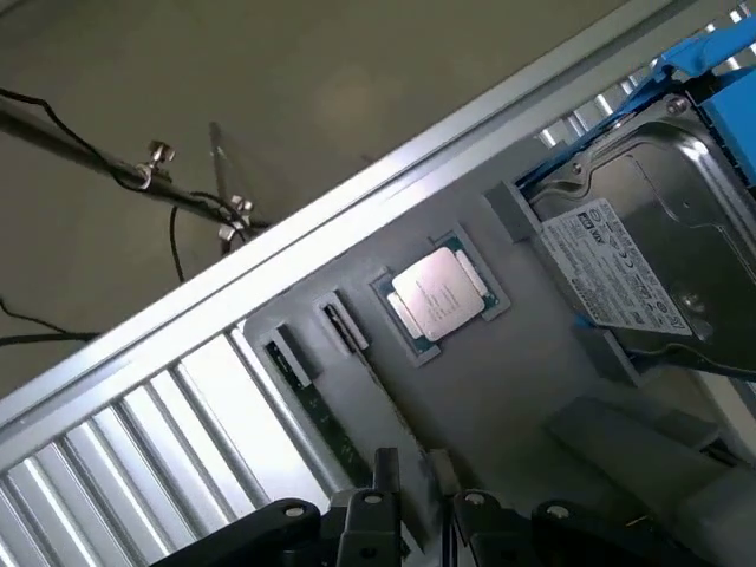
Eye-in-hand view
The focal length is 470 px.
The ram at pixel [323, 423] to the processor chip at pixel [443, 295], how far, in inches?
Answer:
3.7 inches
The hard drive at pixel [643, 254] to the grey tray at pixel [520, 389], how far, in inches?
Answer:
4.8 inches
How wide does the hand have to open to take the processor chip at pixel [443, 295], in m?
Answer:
0.044 meters
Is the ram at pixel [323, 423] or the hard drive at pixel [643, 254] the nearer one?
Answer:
the hard drive
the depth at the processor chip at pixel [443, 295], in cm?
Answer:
25.6 centimeters
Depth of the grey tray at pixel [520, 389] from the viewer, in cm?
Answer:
26.8 centimeters
